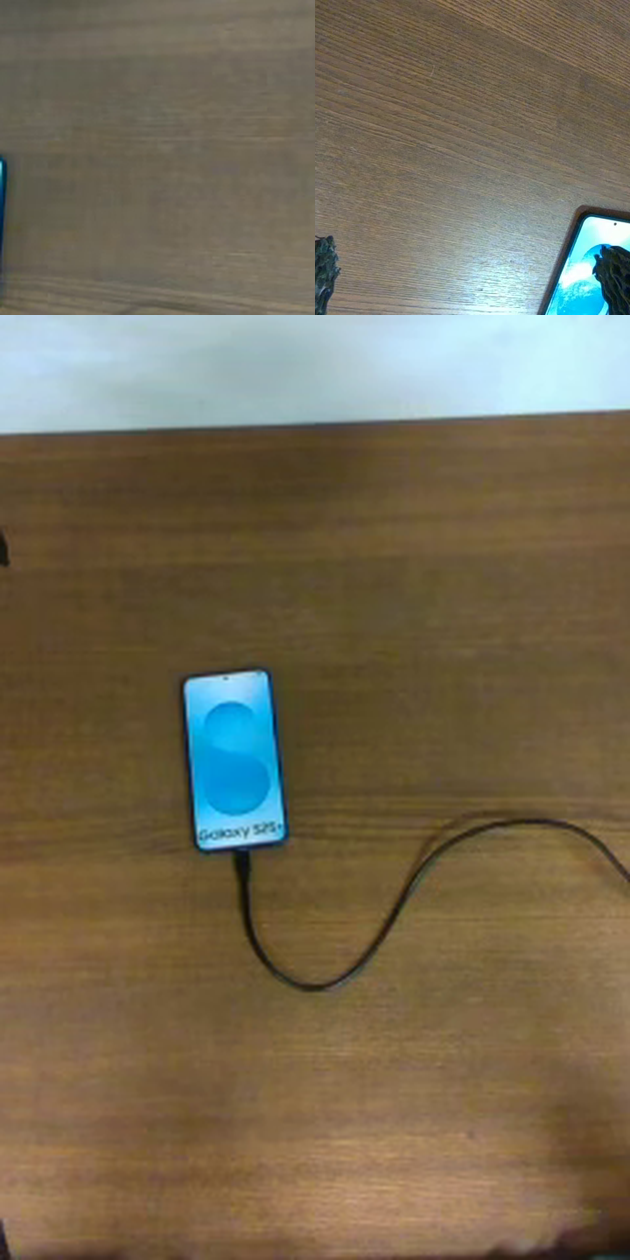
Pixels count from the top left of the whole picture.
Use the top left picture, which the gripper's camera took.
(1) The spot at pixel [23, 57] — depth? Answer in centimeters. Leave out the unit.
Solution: 63.7
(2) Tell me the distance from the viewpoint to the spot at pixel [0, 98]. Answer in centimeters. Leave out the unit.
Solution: 63.0
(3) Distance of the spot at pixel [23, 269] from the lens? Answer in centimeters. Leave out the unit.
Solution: 56.4
